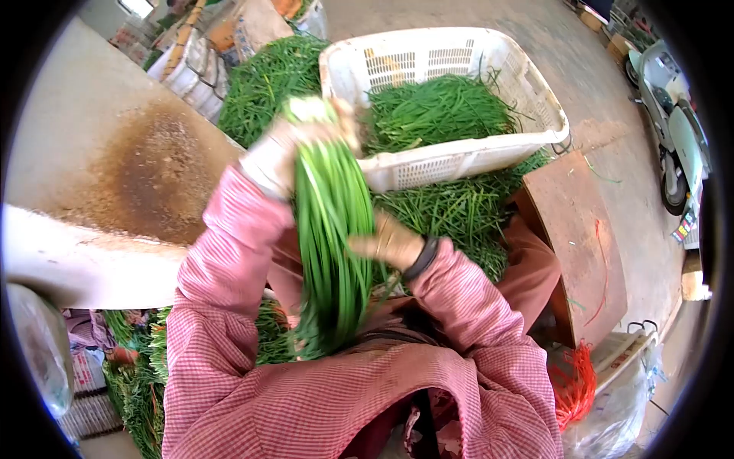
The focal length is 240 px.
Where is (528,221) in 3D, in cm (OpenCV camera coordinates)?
(50.9, -3.1, 57.9)

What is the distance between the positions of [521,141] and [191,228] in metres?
0.721

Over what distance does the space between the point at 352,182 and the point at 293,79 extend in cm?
61.3

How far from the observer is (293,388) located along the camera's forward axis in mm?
174

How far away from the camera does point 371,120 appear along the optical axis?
880mm

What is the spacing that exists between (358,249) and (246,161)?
0.479ft

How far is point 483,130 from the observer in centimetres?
70.3

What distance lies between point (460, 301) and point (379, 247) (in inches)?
4.94

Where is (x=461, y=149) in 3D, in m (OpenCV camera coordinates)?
(0.225, -0.185, 0.467)

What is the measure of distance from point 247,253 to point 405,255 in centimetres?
17.6

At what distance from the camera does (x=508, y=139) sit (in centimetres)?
43.8

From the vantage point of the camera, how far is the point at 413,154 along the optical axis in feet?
1.561

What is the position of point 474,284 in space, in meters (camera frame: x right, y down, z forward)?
(0.151, 0.069, 0.280)

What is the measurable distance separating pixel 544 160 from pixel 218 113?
132.2cm

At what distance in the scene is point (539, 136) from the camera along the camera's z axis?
0.422 meters

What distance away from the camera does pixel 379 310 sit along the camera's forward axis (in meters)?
0.418

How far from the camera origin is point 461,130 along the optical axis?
706 mm

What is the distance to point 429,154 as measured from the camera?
1.561 feet
